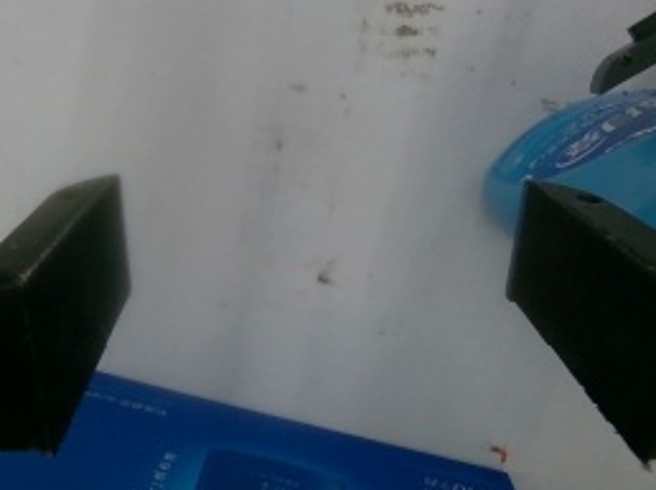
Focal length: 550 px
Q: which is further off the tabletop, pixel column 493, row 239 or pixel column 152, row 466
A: pixel column 152, row 466
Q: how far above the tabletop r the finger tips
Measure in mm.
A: approximately 180 millimeters
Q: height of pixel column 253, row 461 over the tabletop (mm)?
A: approximately 48 millimeters
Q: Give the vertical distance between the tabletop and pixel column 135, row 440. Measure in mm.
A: approximately 53 millimeters
